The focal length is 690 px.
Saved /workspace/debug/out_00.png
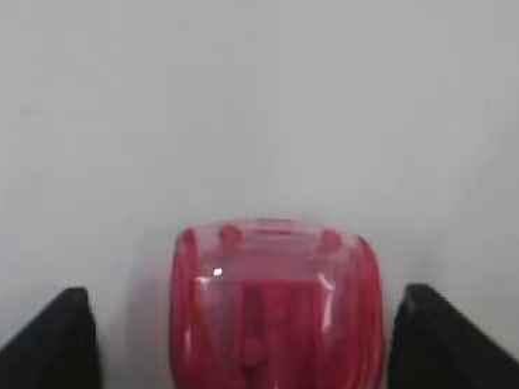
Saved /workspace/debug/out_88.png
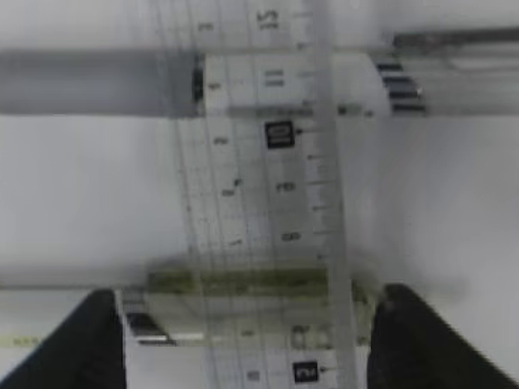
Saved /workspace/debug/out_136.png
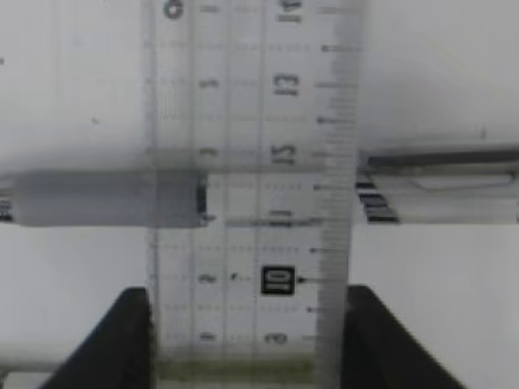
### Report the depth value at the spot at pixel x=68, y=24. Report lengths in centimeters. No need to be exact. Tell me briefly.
It's 14 centimeters away.

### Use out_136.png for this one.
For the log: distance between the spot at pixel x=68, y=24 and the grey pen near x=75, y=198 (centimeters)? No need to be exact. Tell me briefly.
They're about 4 centimeters apart.

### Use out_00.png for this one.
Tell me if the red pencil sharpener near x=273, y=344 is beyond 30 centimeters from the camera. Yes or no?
no

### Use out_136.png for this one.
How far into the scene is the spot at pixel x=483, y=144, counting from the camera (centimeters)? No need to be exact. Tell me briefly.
I'd say 15 centimeters.

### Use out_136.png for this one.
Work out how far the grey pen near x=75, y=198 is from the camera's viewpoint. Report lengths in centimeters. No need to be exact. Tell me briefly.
I'd say 14 centimeters.

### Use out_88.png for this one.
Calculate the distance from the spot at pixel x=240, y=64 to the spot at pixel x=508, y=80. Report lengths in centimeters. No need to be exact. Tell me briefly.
It comes to 5 centimeters.

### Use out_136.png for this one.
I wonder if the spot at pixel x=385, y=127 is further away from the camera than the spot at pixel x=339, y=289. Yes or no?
yes

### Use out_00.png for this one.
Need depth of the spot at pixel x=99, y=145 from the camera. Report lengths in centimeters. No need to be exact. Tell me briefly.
Estimated at 14 centimeters.

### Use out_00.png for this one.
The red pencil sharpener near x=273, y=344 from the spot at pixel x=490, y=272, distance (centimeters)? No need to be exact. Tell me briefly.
Estimated: 5 centimeters.

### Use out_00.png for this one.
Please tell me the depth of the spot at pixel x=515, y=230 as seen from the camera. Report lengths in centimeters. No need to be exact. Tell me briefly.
Around 15 centimeters.

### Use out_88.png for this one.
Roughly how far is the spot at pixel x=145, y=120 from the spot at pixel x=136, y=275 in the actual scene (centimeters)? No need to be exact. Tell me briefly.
Looks like 3 centimeters.

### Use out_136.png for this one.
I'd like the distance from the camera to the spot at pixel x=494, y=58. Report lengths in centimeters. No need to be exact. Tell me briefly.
Roughly 14 centimeters from the viewpoint.

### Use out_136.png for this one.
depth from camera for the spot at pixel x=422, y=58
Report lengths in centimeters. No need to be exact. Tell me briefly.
Its depth is about 14 centimeters.

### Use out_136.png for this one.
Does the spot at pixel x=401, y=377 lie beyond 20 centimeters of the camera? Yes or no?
no

